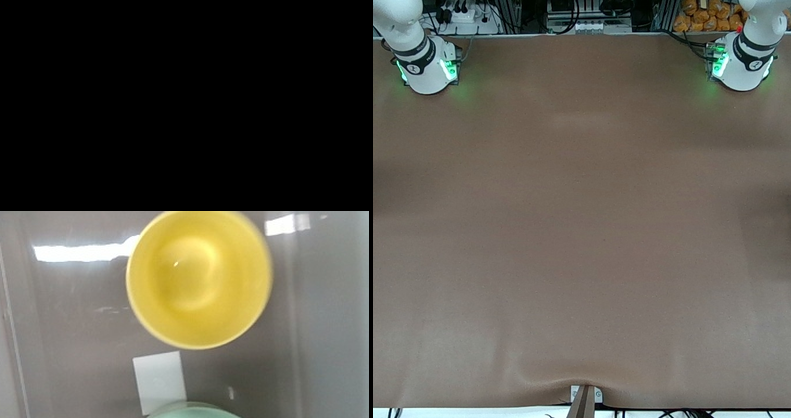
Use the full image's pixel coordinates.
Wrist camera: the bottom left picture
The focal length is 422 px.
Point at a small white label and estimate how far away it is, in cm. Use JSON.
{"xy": [159, 383], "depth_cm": 32.1}
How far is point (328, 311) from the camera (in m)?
0.272
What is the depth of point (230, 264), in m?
0.288
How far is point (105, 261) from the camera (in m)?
0.308
